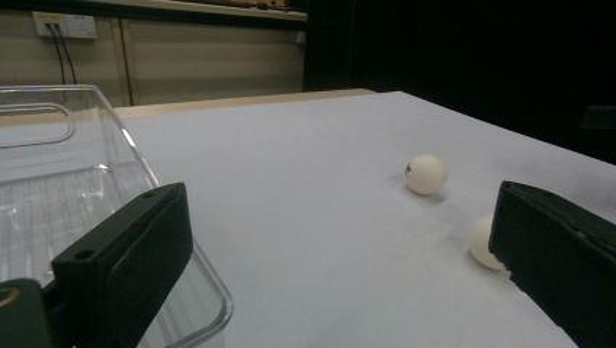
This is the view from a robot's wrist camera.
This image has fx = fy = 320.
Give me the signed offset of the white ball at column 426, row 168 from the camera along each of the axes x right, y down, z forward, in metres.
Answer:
(0.112, -0.005, 0.298)
